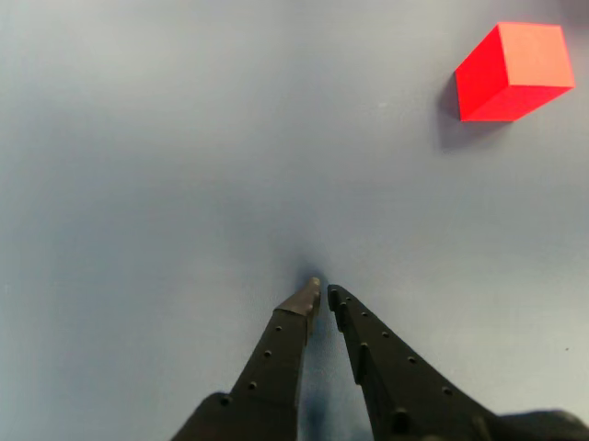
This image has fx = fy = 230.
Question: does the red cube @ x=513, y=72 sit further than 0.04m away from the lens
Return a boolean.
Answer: True

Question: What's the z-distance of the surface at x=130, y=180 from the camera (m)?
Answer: 0.151

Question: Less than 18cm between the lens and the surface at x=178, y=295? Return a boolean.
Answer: True

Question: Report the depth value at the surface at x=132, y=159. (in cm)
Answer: 15.2

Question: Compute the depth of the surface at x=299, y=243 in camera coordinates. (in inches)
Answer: 5.5

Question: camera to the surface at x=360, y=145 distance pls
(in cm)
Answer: 14.1

